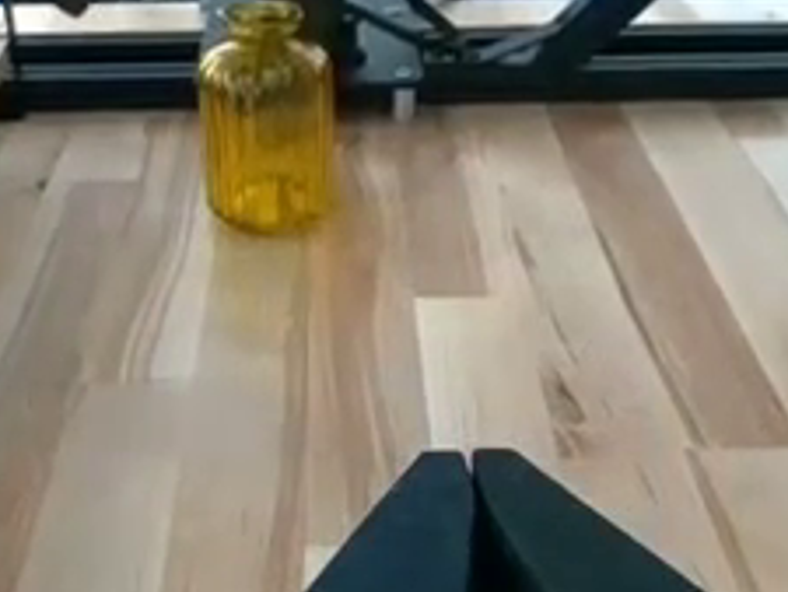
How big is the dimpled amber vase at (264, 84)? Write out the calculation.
Actual span: about 10.5 cm
Opposite edges: (260, 1), (273, 232)
Apparent span = sqrt((273 - 260)^2 + (232 - 1)^2) = 231 px
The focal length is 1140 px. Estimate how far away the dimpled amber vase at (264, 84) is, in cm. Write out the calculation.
Distance = focal length * actual span / apparent span = 1140 * 10.5 / 231 = 51.8 cm
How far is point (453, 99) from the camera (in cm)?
65.7
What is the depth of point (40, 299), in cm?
48.6
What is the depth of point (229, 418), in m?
0.418
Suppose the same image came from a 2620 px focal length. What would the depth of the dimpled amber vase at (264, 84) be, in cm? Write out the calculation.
Distance = focal length * actual span / apparent span = 2620 * 10.5 / 231 = 119.1 cm
